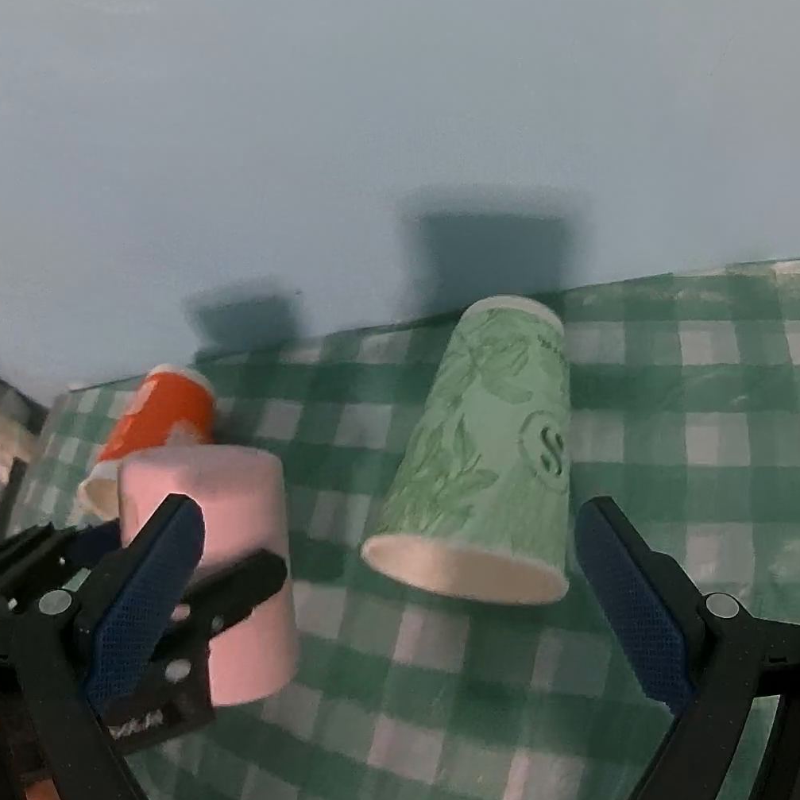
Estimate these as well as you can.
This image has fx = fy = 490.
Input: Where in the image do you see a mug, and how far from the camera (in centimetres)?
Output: 239,505, 16.4 cm
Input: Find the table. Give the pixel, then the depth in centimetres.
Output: 767,458, 18.7 cm
